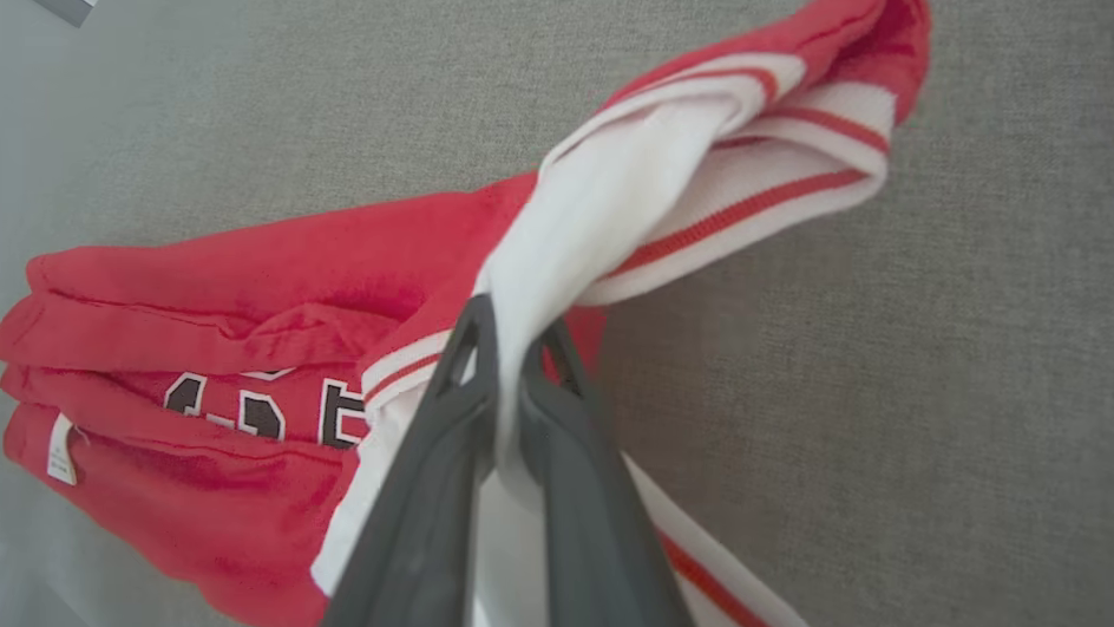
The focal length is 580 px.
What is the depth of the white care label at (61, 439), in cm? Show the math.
Real size ≈ 3.0 cm
Endpoints: (61, 413), (61, 481)
Size in pixels = 481 - 413 = 68 px
Depth = focal length × real size / size in pixels = 580 × 3.0 / 68 = 25.6 cm
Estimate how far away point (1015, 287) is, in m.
0.130
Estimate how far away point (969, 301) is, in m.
0.133
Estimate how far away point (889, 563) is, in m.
0.127
